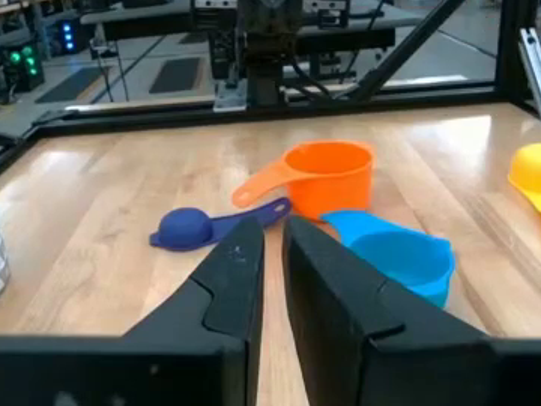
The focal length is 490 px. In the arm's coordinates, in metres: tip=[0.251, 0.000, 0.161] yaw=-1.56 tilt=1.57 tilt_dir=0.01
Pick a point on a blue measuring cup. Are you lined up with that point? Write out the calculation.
Blue measuring cup: pixel (409, 254)
Going straight down, the gripper lands: below the picture
Error right in the picture ≈ 0.108 m
Error up in the picture ≈ 0.207 m
Picture right, in the arm's axes = (cos(yaw), sin(yaw)) = (cos(-1.56), sin(-1.56)) = (0.011, -1.000)
Picture up, in the arm's axes = (-sin(yaw), cos(yaw)) = (1.000, 0.011)
Move = error right × picture right + error up × picture up = 0.108 × (0.011, -1.000) + 0.207 × (1.000, 0.011) = (0.208, -0.106) m
New position = tip + move = (0.251, 0.000) + (0.208, -0.106) = (0.459, -0.106) m
Length of the move = √(0.208² + (-0.106)²) = 0.233 m
Lined up (within 0.02 m)? 0.233 ≥ 0.02, so no
